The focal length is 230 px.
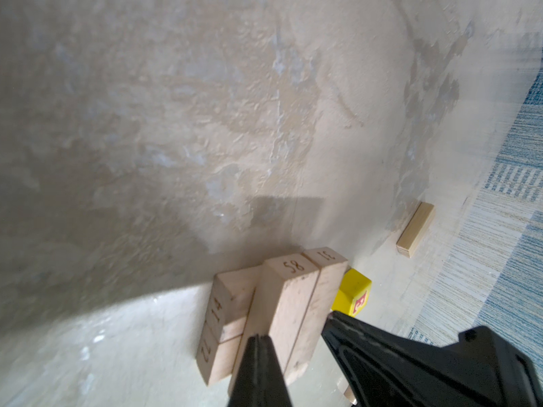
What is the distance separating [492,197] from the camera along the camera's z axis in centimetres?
61.0

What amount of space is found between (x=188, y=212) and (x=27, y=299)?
0.05 meters

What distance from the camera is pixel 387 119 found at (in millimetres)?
160

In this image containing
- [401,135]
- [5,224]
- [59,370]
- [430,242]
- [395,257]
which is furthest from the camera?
[430,242]

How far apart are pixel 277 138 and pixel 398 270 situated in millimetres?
312

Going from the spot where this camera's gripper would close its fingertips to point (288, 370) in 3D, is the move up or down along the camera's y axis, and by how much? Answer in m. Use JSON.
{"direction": "down", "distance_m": 0.036}

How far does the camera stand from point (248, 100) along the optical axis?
8.5 cm

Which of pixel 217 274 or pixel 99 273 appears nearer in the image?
pixel 99 273

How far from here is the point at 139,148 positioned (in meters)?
0.07

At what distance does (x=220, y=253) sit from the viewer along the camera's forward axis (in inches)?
4.10

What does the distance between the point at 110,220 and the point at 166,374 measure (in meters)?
0.08

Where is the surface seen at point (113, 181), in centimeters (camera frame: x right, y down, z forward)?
(-4.8, -0.6, 6.6)

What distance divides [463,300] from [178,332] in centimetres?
81.3

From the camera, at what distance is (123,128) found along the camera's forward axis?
0.06 meters

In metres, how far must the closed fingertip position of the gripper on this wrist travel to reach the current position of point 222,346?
0.02

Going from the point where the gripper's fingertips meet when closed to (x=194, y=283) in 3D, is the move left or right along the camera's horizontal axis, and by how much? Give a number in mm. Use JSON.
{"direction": "left", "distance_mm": 29}

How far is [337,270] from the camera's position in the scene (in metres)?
0.12

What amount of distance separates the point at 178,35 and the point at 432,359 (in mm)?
171

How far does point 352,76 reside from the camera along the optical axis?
12.0 cm

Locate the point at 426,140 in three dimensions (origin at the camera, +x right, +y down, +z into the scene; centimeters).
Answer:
(14.6, -5.6, 22.3)

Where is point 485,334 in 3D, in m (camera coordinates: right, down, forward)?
(0.126, 0.072, 0.144)

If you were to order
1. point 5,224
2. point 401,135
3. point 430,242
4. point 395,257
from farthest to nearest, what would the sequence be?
point 430,242 > point 395,257 > point 401,135 > point 5,224

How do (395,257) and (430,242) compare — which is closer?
(395,257)

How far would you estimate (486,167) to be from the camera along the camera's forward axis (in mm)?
517

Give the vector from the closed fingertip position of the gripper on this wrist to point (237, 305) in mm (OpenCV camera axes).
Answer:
(-9, -6, 6)

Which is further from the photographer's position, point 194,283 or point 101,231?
point 194,283

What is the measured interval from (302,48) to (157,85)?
0.199 ft
